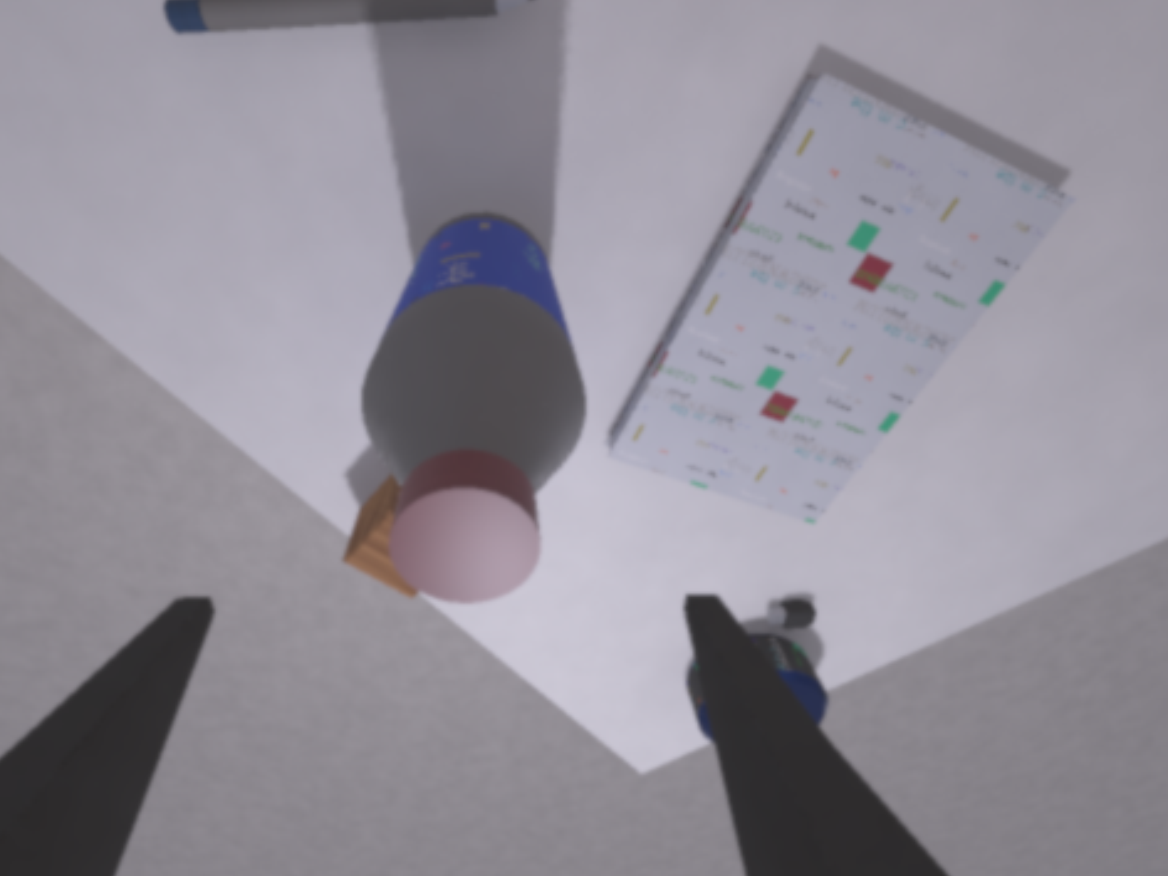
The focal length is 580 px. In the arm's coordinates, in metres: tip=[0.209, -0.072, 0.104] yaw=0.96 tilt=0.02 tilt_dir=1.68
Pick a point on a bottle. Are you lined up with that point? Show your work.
Bottle: at (473, 407)
Where the gripper would land: (455, 531)
Offset right in the picture ≈ 0.003 m
Offset up in the picture ≈ 0.013 m
Picture right, in the arm's axes = (cos(yaw), sin(yaw)) = (cos(0.96), sin(0.96)) = (0.574, 0.819)
Picture up, in the arm's axes = (-sin(yaw), cos(yaw)) = (-0.819, 0.574)
Move = offset right * picture right + offset up * picture up = 0.003 * (0.574, 0.819) + 0.013 * (-0.819, 0.574) = (-0.009, 0.010) m
New position = tip + move = (0.209, -0.072) + (-0.009, 0.010) = (0.200, -0.062) m
Length of the move = sqrt((-0.009)^2 + 0.010^2) = 0.013 m
Lined up (within 0.02 m)? 0.013 < 0.02, so yes
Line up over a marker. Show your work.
Marker: at (342, 6)
Where the gripper would land: (455, 531)
Offset right in the picture ≈ -0.048 m
Offset up in the picture ≈ 0.103 m
Picture right, in the arm's axes = (cos(yaw), sin(yaw)) = (cos(0.96), sin(0.96)) = (0.574, 0.819)
Picture up, in the arm's axes = (-sin(yaw), cos(yaw)) = (-0.819, 0.574)
Move = offset right * picture right + offset up * picture up = -0.048 * (0.574, 0.819) + 0.103 * (-0.819, 0.574) = (-0.112, 0.020) m
New position = tip + move = (0.209, -0.072) + (-0.112, 0.020) = (0.097, -0.052) m
Length of the move = sqrt((-0.112)^2 + 0.020^2) = 0.114 m
Lined up before moving (within 0.02 m)? 0.114 >= 0.02, so no
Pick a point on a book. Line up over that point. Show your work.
Book: at (830, 300)
Where the gripper would land: (455, 531)
Offset right in the picture ≈ 0.162 m
Offset up in the picture ≈ -0.011 m (measured in the arm's xy plane; from this camera angle, the point appears above the landing spot)
Picture right, in the arm's axes = (cos(yaw), sin(yaw)) = (cos(0.96), sin(0.96)) = (0.574, 0.819)
Picture up, in the arm's axes = (-sin(yaw), cos(yaw)) = (-0.819, 0.574)
Move = offset right * picture right + offset up * picture up = 0.162 * (0.574, 0.819) + (-0.011) * (-0.819, 0.574) = (0.102, 0.126) m
New position = tip + move = (0.209, -0.072) + (0.102, 0.126) = (0.311, 0.054) m
Length of the move = sqrt(0.102^2 + 0.126^2) = 0.162 m
Lined up before moving (within 0.02 m)? 0.162 >= 0.02, so no
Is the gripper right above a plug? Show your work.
Plug: at (793, 614)
Where the gripper would land: (455, 531)
Offset right in the picture ≈ 0.192 m
Offset up in the picture ≈ -0.220 m
Picture right, in the arm's axes = (cos(yaw), sin(yaw)) = (cos(0.96), sin(0.96)) = (0.574, 0.819)
Picture up, in the arm's axes = (-sin(yaw), cos(yaw)) = (-0.819, 0.574)
Move = offset right * picture right + offset up * picture up = 0.192 * (0.574, 0.819) + (-0.220) * (-0.819, 0.574) = (0.290, 0.031) m
New position = tip + move = (0.209, -0.072) + (0.290, 0.031) = (0.499, -0.041) m
Length of the move = sqrt(0.290^2 + 0.031^2) = 0.292 m
Lined up (within 0.02 m)? 0.292 >= 0.02, so no
